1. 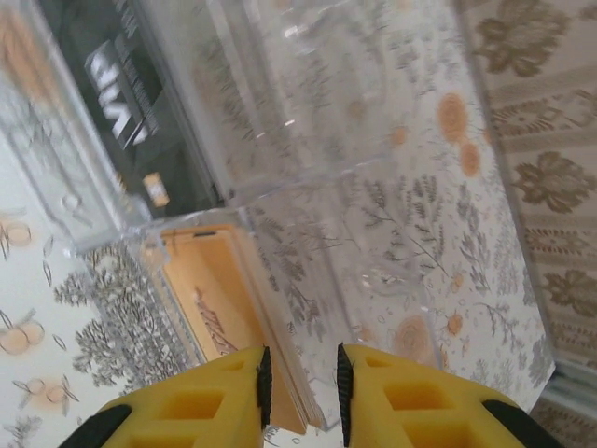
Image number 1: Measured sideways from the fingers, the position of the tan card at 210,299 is 1.4 inches left.
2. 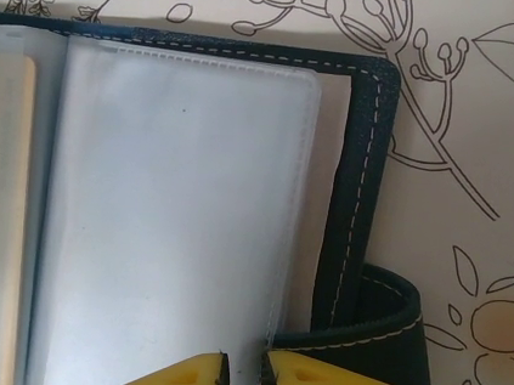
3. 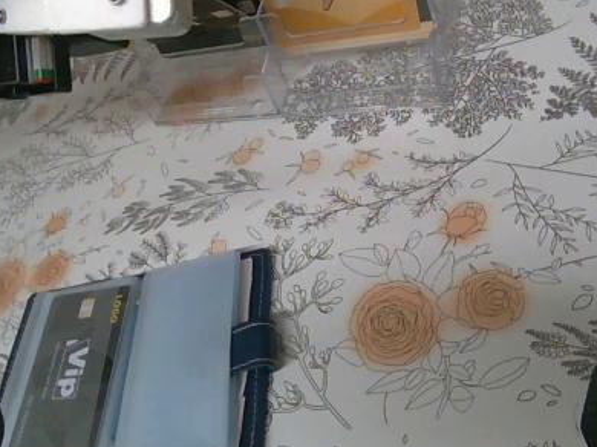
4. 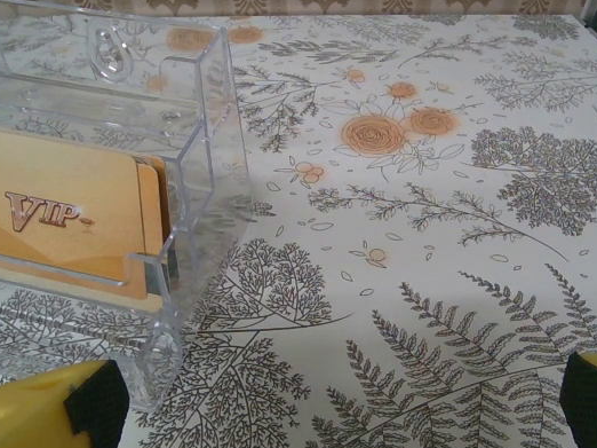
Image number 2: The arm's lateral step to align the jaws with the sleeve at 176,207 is 0.6 inches left.
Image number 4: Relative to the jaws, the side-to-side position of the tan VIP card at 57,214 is 3.7 inches left.
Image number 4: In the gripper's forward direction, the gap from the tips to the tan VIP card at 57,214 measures 2.4 inches.
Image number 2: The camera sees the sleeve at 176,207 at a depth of 4.0 inches.
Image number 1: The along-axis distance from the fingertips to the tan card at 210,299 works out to 1.7 inches.
